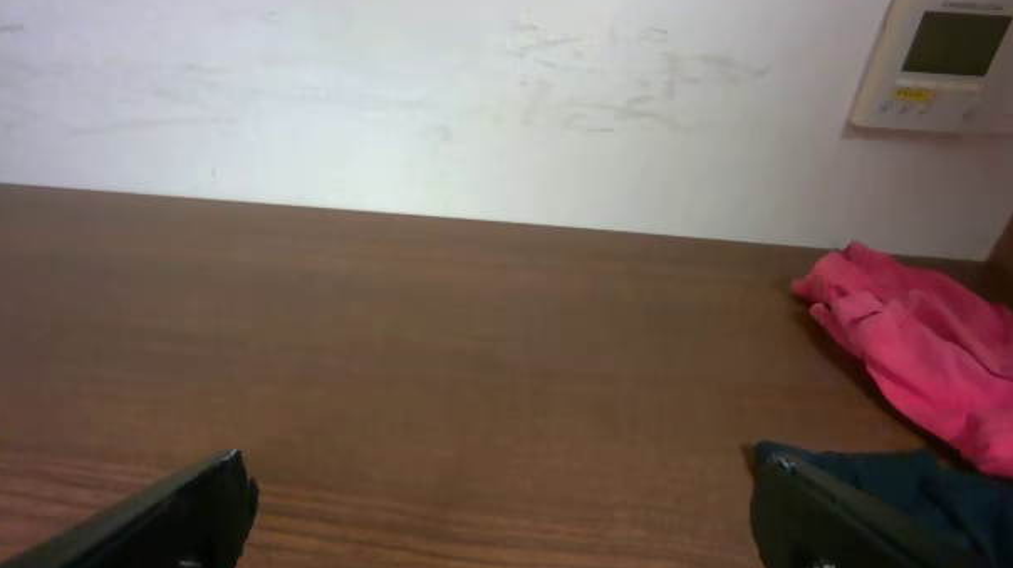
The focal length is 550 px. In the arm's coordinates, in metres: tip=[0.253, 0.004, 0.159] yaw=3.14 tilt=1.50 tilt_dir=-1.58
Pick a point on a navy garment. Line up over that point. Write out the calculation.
Navy garment: pixel (985, 508)
Going straight down, the gripper lands: below the picture
Offset right in the picture ≈ 0.267 m
Offset up in the picture ≈ 0.129 m
Picture right, in the arm's axes = (cos(yaw), sin(yaw)) = (cos(3.14), sin(3.14)) = (-1.000, 0.002)
Picture up, in the arm's axes = (-sin(yaw), cos(yaw)) = (-0.002, -1.000)
Move = offset right × picture right + offset up × picture up = 0.267 × (-1.000, 0.002) + 0.129 × (-0.002, -1.000) = (-0.267, -0.128) m
Goal = tip + move = (0.253, 0.004) + (-0.267, -0.128) = (-0.014, -0.124) m
Distance to move = √((-0.267)² + (-0.128)²) = 0.296 m
Lined up already (within 0.02 m)? 0.296 ≥ 0.02, so no
